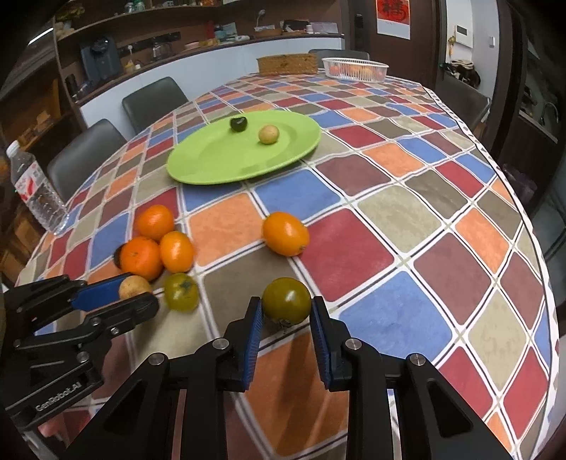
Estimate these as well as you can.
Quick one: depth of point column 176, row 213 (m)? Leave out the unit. 0.216
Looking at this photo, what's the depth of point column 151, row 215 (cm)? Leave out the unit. 17.0
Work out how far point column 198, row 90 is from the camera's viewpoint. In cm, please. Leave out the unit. 112.5
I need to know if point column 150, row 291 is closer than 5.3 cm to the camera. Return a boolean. false
